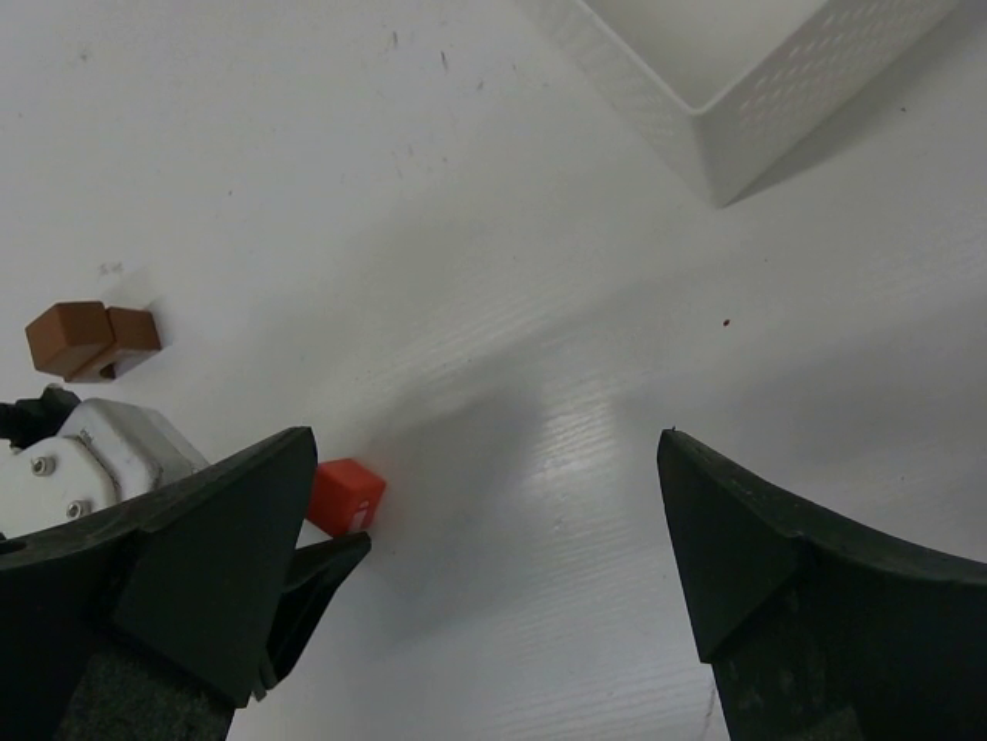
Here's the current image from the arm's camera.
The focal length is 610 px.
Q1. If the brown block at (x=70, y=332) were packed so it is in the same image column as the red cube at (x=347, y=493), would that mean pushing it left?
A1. no

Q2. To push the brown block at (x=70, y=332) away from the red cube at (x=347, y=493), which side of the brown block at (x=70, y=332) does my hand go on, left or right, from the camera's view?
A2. right

